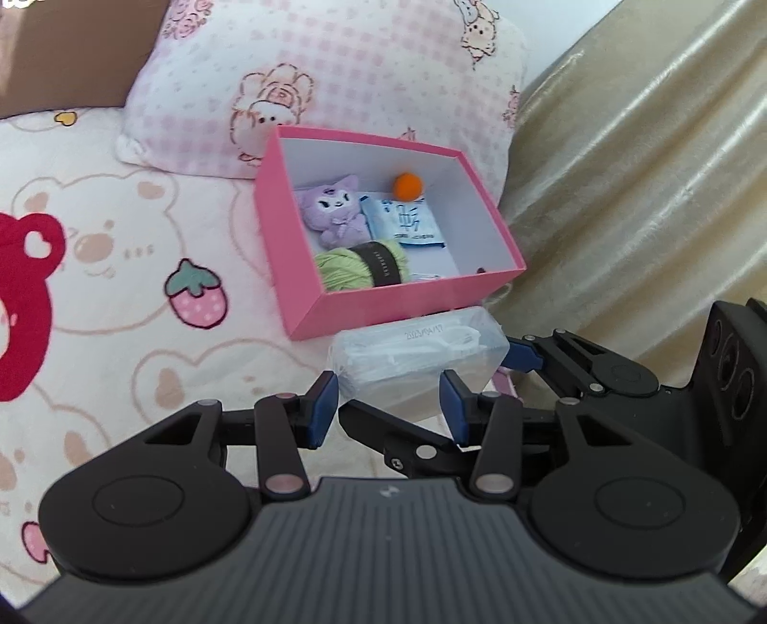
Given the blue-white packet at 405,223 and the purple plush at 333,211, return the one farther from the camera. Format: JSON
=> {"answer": "blue-white packet"}
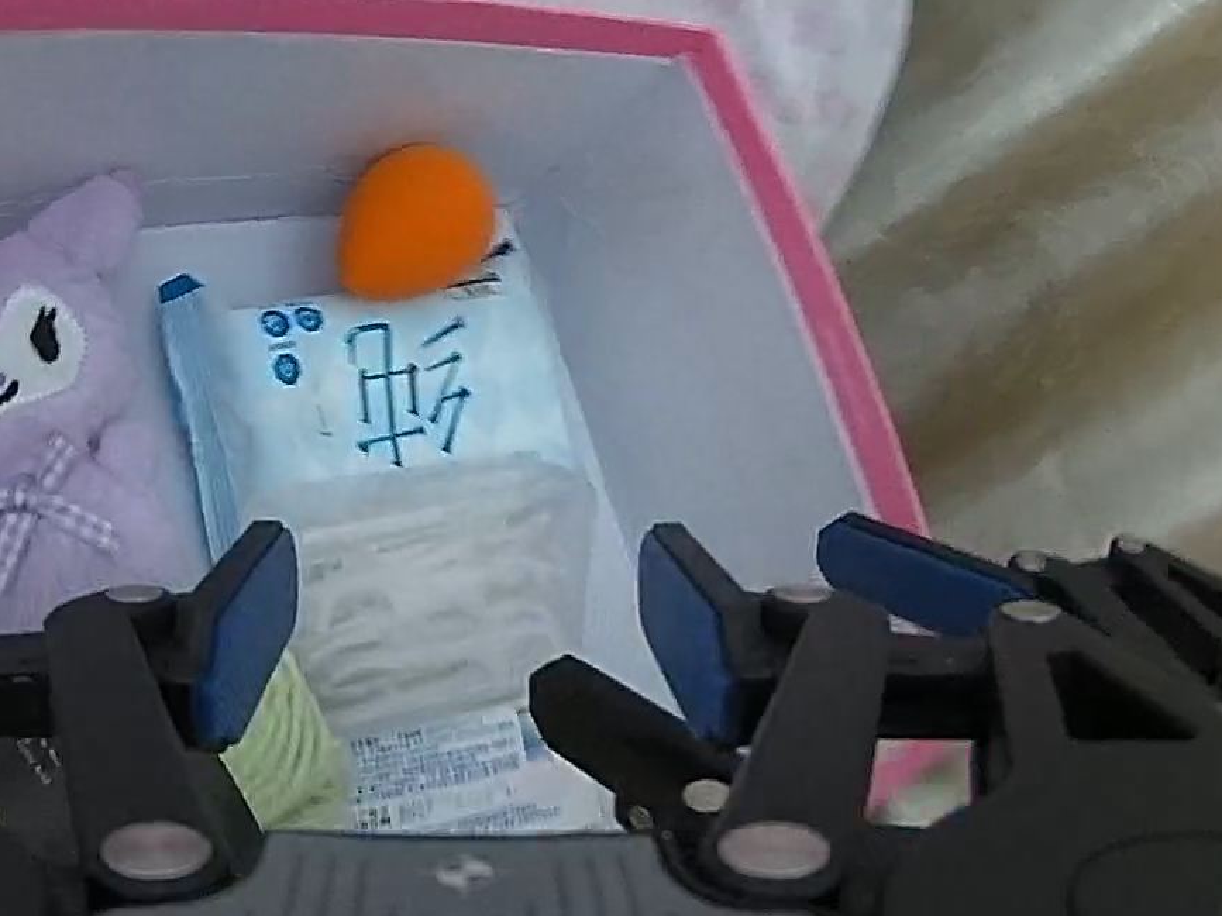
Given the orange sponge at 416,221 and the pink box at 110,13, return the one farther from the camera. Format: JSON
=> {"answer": "orange sponge"}
